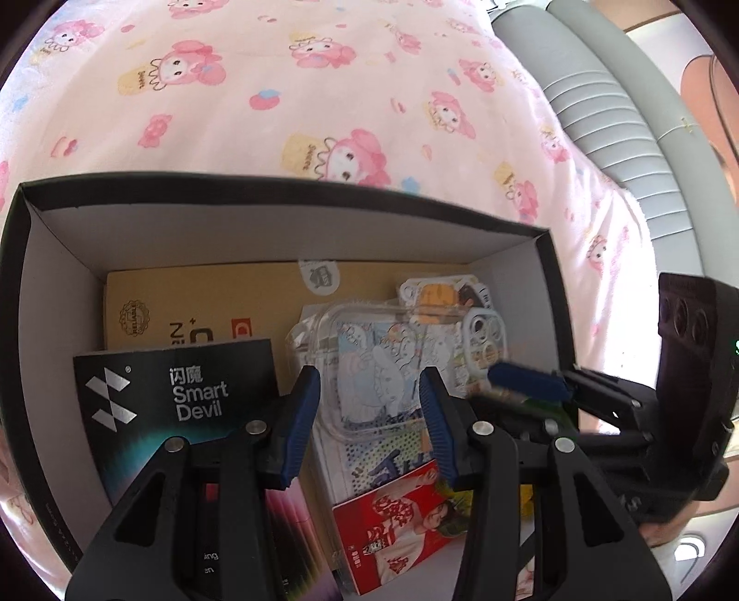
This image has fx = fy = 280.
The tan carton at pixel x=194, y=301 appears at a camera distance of 12.5 centimeters.
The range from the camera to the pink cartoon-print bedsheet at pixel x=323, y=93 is 20.2 centimeters.
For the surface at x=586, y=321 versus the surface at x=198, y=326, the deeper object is the surface at x=586, y=321.
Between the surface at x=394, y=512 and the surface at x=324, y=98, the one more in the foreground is the surface at x=394, y=512.
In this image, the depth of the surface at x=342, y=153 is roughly 19.9 centimeters.
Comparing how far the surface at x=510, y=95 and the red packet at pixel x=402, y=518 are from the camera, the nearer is the red packet at pixel x=402, y=518.
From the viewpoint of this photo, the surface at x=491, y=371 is 16.6 centimeters away.
